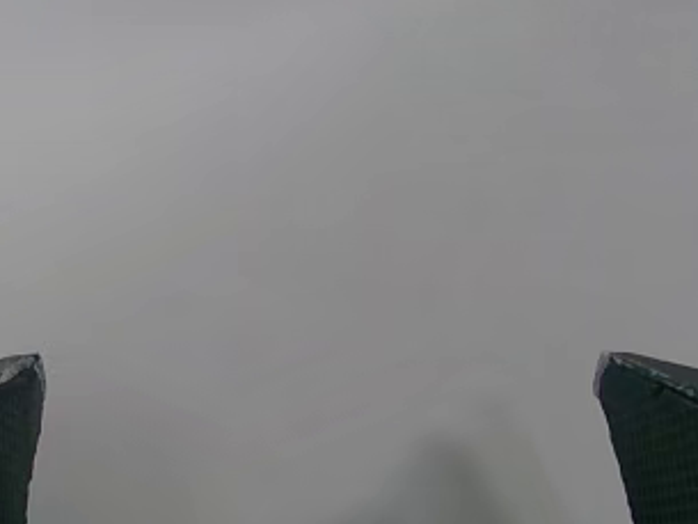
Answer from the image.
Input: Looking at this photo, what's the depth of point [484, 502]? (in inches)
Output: 4.6
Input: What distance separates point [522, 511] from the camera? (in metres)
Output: 0.116
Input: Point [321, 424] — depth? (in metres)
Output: 0.125
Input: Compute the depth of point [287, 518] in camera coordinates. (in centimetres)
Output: 11.5
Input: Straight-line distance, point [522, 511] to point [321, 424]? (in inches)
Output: 1.1
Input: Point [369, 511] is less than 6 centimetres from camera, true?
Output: no
